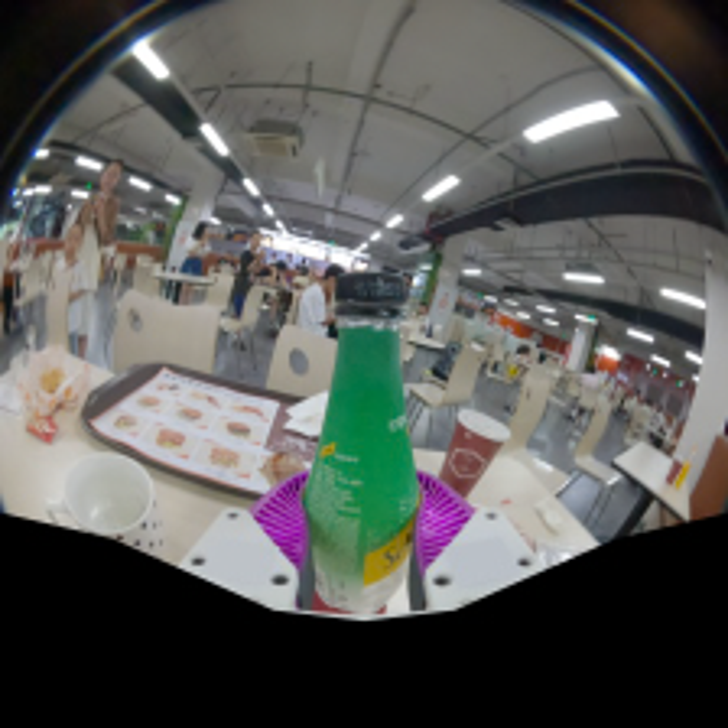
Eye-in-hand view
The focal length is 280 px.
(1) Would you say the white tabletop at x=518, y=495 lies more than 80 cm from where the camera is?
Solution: Nope
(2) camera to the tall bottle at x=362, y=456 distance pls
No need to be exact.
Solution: The depth is 9 cm.
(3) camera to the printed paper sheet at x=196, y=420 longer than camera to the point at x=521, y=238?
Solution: Nope
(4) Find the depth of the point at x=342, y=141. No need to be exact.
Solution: Estimated at 337 cm.
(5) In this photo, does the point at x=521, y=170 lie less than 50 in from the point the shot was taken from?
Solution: Nope
